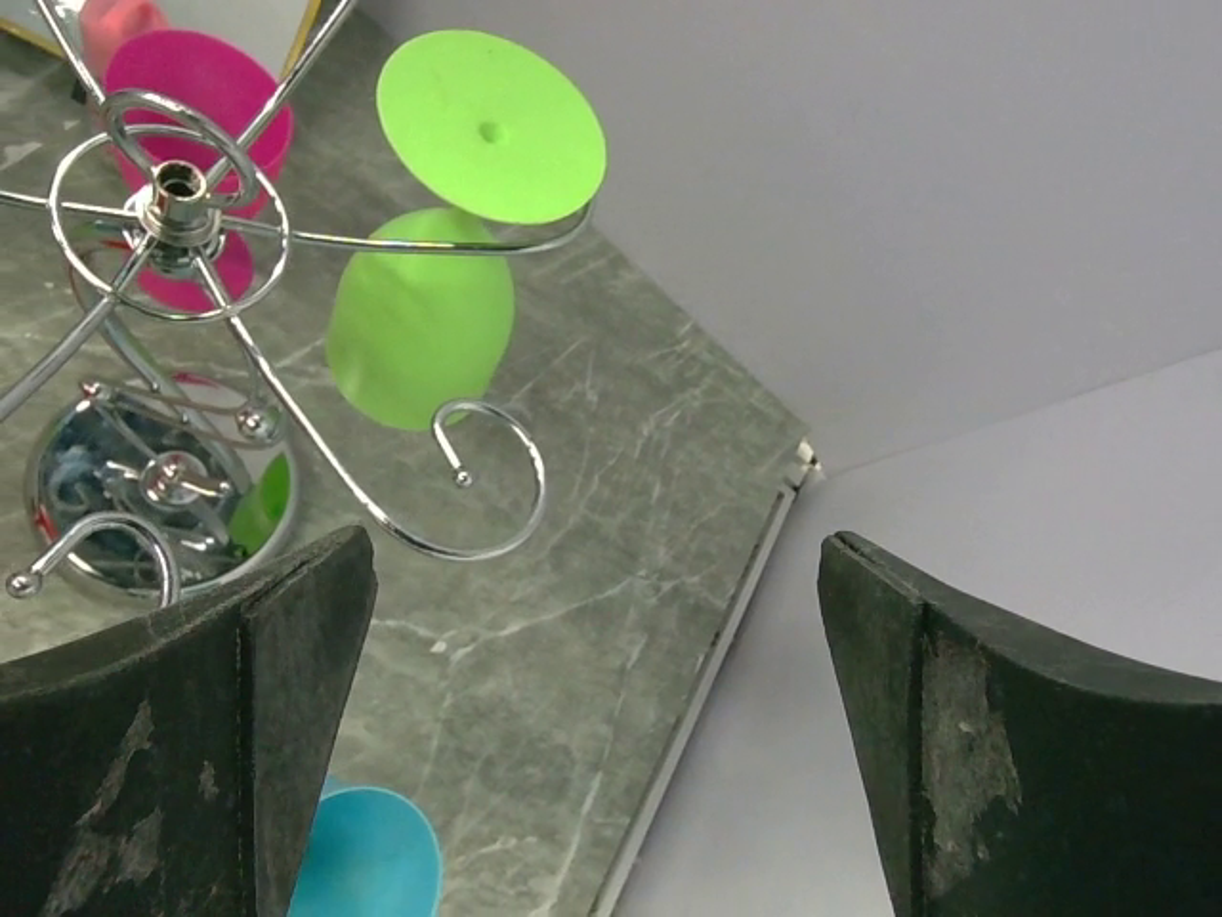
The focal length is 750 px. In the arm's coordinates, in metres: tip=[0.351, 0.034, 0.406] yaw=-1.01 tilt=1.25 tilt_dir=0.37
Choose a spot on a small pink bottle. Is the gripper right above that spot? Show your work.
Small pink bottle: pixel (107, 39)
Going straight down, the gripper lands at: (314, 650)
Offset right in the image: about -0.159 m
Offset up in the image: about 0.301 m
Image right, in the arm's axes = (cos(yaw), sin(yaw)) = (cos(-1.01), sin(-1.01)) = (0.532, -0.847)
Image up, in the arm's axes = (-sin(yaw), cos(yaw)) = (0.847, 0.532)
Move = offset right * image right + offset up * image up = -0.159 * (0.532, -0.847) + 0.301 * (0.847, 0.532) = (0.170, 0.295) m
Goal = tip + move = (0.351, 0.034) + (0.170, 0.295) = (0.521, 0.329) m
Length of the move = sqrt(0.170^2 + 0.295^2) = 0.340 m
Lined up (within 0.02 m)? 0.340 >= 0.02, so no
